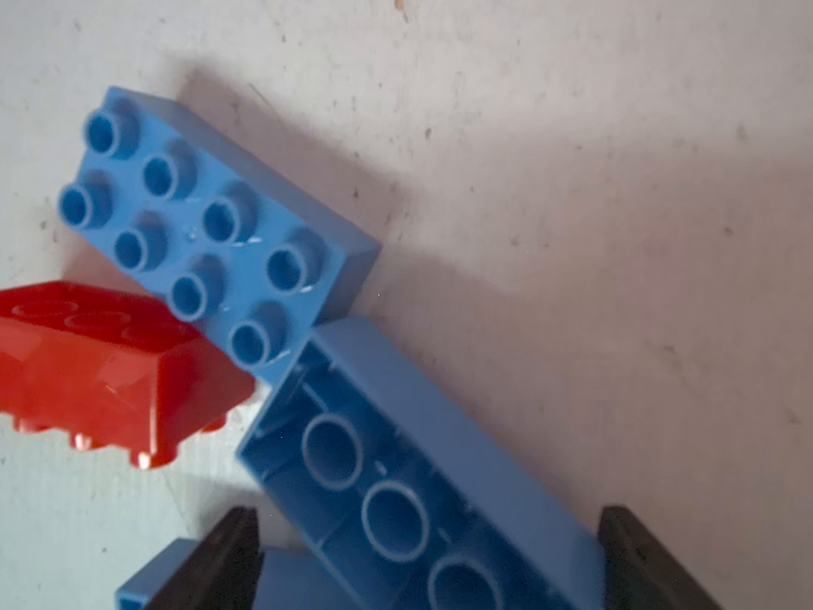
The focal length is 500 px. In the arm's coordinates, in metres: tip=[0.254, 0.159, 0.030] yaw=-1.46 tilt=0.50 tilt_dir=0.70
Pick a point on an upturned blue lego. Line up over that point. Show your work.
Upturned blue lego: pixel (414, 515)
Spot straight below the gripper: (415, 535)
Error right in the picture ≈ 0.001 m
Error up in the picture ≈ 0.006 m
Picture right, in the arm's axes = (cos(yaw), sin(yaw)) = (cos(-1.46), sin(-1.46)) = (0.111, -0.994)
Picture up, in the arm's axes = (-sin(yaw), cos(yaw)) = (0.994, 0.111)
Move = error right × picture right + error up × picture up = 0.001 × (0.111, -0.994) + 0.006 × (0.994, 0.111) = (0.006, 0.000) m
New position = tip + move = (0.254, 0.159) + (0.006, 0.000) = (0.260, 0.159) m
Length of the move = √(0.006² + 0.000²) = 0.006 m
Lined up already (within 0.02 m)? 0.006 < 0.02, so yes
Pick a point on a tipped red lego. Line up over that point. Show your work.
Tipped red lego: pixel (81, 359)
Spot straight below the gripper: (415, 535)
Error right in the picture ≈ -0.066 m
Error up in the picture ≈ 0.029 m
Picture right, in the arm's axes = (cos(yaw), sin(yaw)) = (cos(-1.46), sin(-1.46)) = (0.111, -0.994)
Picture up, in the arm's axes = (-sin(yaw), cos(yaw)) = (0.994, 0.111)
Move = error right × picture right + error up × picture up = -0.066 × (0.111, -0.994) + 0.029 × (0.994, 0.111) = (0.022, 0.069) m
New position = tip + move = (0.254, 0.159) + (0.022, 0.069) = (0.276, 0.228) m
Length of the move = √(0.022² + 0.069²) = 0.072 m
Lined up already (within 0.02 m)? 0.072 ≥ 0.02, so no
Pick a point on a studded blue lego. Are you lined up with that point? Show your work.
Studded blue lego: pixel (213, 219)
Spot straight below the gripper: (415, 535)
Error right in the picture ≈ -0.042 m
Error up in the picture ≈ 0.056 m
Picture right, in the arm's axes = (cos(yaw), sin(yaw)) = (cos(-1.46), sin(-1.46)) = (0.111, -0.994)
Picture up, in the arm's axes = (-sin(yaw), cos(yaw)) = (0.994, 0.111)
Move = error right × picture right + error up × picture up = -0.042 × (0.111, -0.994) + 0.056 × (0.994, 0.111) = (0.051, 0.048) m
New position = tip + move = (0.254, 0.159) + (0.051, 0.048) = (0.305, 0.207) m
Length of the move = √(0.051² + 0.048²) = 0.070 m
Lined up (within 0.02 m)? 0.070 ≥ 0.02, so no
